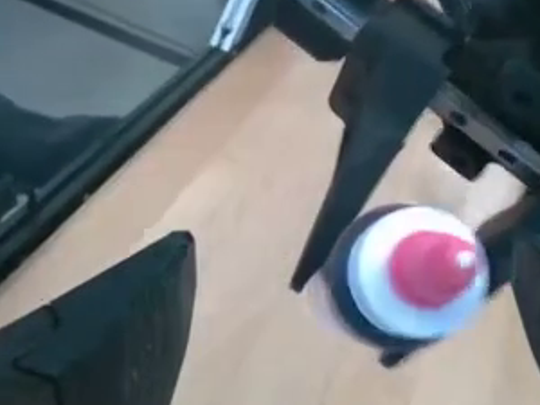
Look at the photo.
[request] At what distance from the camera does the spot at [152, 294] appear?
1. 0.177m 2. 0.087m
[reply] 2.
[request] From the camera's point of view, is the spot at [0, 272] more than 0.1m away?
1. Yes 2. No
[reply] 1.
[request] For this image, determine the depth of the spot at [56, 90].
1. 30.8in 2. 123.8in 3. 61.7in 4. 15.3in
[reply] 3.
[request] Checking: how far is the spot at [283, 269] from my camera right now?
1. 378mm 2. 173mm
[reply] 1.
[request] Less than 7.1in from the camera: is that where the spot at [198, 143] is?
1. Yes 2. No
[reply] 2.
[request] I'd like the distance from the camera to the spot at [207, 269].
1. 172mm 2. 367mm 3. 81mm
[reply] 2.
